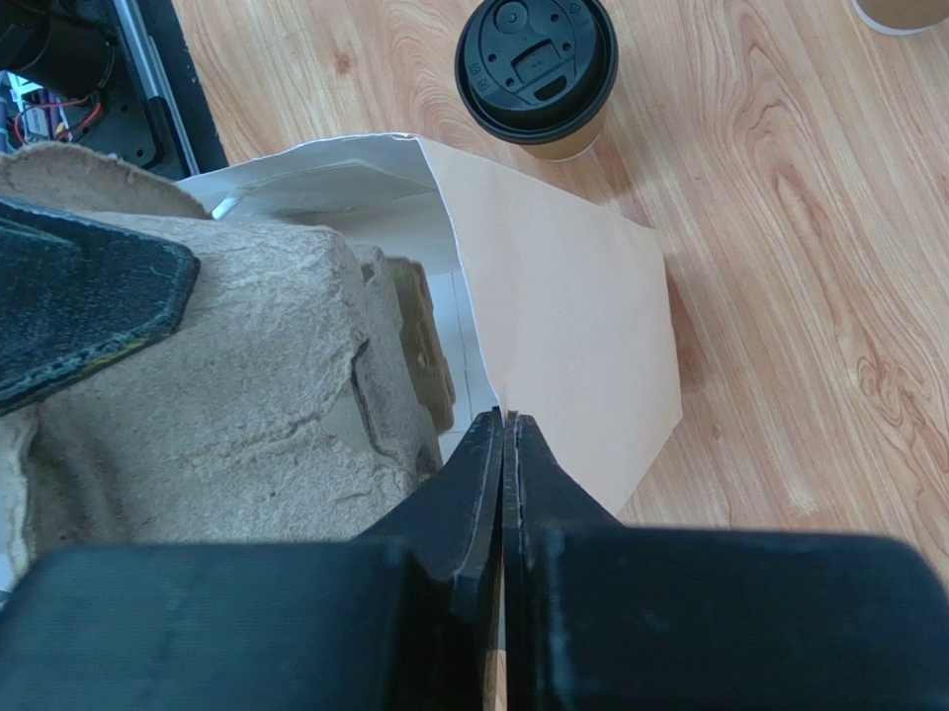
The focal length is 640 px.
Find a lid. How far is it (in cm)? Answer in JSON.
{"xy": [535, 62], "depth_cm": 33.5}
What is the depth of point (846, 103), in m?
0.391
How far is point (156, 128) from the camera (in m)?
0.502
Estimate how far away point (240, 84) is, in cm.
49.1
